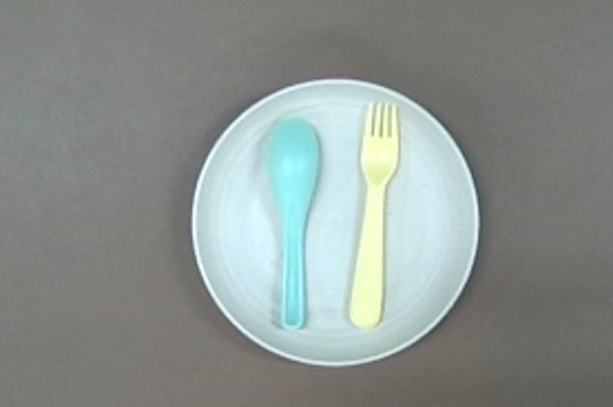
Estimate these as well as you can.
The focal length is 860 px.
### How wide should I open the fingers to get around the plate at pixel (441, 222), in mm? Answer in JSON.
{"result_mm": 201}

